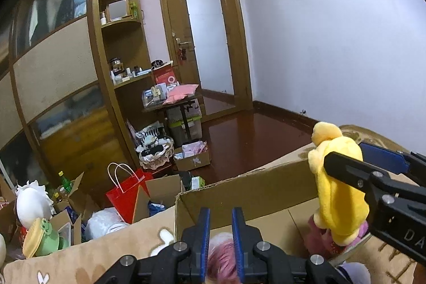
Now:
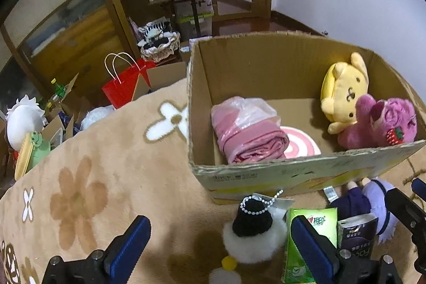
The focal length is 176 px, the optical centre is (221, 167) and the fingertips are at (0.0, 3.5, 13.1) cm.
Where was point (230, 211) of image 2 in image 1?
out of view
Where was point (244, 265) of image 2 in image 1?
out of view
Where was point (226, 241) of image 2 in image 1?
out of view
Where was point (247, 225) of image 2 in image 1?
out of view
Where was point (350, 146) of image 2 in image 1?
[310, 251]
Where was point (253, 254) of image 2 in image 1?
out of view
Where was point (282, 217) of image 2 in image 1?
out of view
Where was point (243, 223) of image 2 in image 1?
out of view
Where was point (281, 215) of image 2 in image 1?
out of view
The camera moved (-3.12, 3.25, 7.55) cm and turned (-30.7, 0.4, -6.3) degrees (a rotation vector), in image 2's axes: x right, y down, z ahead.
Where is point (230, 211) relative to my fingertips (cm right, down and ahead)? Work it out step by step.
In image 1: out of view, so can't triangulate
Estimated depth ≈ 18.4 cm
Right of the camera = (x - centre x) * depth / focal length = (230 - 221) * 18.4 / 176 = 0.9 cm
Down from the camera = (y - centre y) * depth / focal length = (211 - 167) * 18.4 / 176 = 4.6 cm
Offset = (right, down, depth) - fingertips = (0.9, 4.6, 18.4) - (0.0, 3.5, 13.1) = (0.9, 1.1, 5.3) cm
Between the fingers? no
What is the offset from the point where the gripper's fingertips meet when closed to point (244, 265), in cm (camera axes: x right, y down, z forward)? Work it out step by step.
In image 1: out of view, so can't triangulate
Estimated depth ≈ 15.8 cm
Right of the camera ≈ 2.4 cm
Down from the camera ≈ 9.9 cm
Offset = (right, down, depth) - fingertips = (2.4, 9.9, 15.8) - (0.0, 3.5, 13.1) = (2.4, 6.4, 2.7) cm
Between the fingers? no
